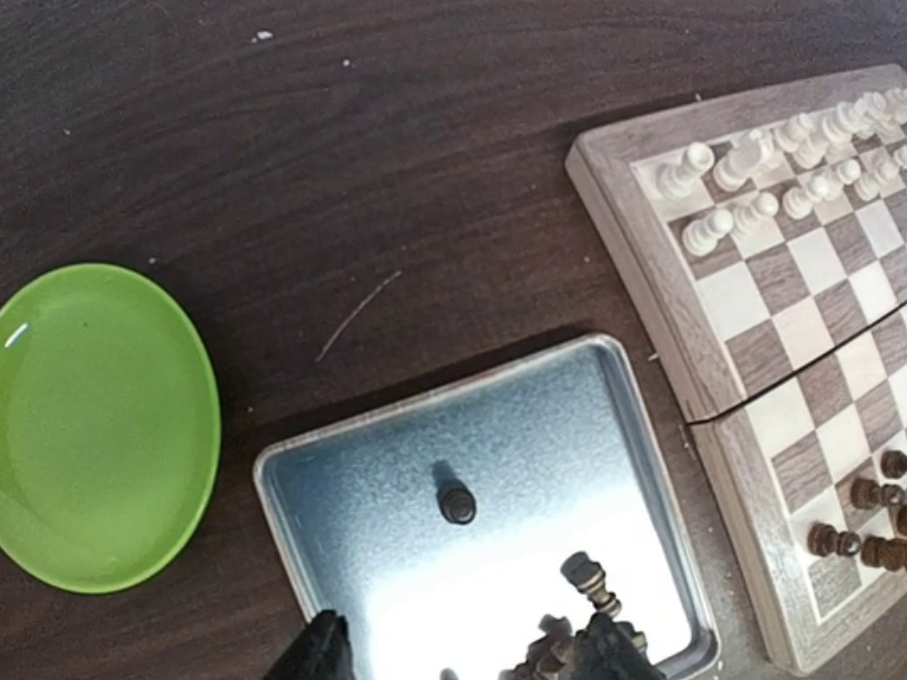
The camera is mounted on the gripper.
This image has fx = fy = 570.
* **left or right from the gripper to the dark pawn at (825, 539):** right
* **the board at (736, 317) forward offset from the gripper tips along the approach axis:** 16.0 cm
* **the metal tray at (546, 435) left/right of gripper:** right
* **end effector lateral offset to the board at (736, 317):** 12.4 cm to the right
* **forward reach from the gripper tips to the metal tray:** 14.5 cm
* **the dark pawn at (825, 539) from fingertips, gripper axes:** 16.6 cm to the right, 8.1 cm down, 9.5 cm forward
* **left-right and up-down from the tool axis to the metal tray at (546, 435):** 3.6 cm to the right, 5.0 cm down
